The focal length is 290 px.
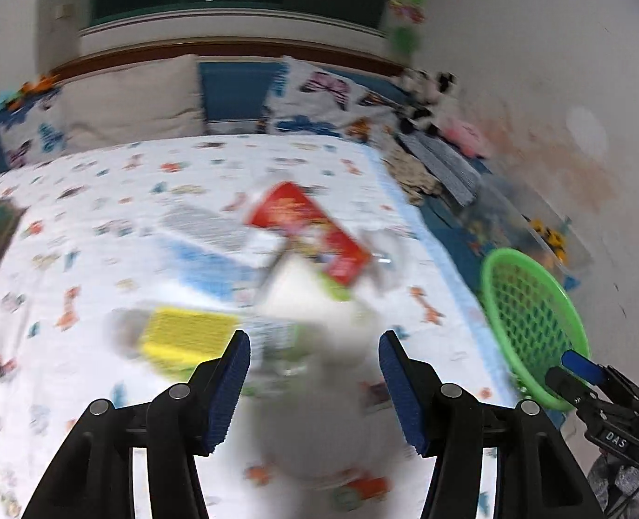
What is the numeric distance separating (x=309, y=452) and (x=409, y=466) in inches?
3.23

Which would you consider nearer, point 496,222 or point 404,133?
point 496,222

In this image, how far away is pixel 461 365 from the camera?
0.249 meters

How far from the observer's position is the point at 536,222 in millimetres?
694

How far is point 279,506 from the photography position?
14.1 centimetres

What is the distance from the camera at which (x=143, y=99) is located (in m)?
0.783

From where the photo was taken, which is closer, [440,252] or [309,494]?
[309,494]

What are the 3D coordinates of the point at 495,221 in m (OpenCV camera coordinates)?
(0.555, -0.123, 0.779)

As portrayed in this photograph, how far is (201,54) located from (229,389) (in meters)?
1.523

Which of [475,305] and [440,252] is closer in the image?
[475,305]

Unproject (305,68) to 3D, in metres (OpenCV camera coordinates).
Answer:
(-0.051, -0.783, 0.986)

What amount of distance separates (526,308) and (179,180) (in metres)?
0.625

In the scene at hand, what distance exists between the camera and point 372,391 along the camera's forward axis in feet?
0.718

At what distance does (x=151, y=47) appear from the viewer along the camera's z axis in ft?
3.026

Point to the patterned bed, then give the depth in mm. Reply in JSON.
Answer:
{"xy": [81, 189], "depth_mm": 316}

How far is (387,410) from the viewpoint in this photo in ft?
0.684

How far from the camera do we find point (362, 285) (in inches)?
11.73

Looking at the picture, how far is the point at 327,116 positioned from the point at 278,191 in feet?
3.181
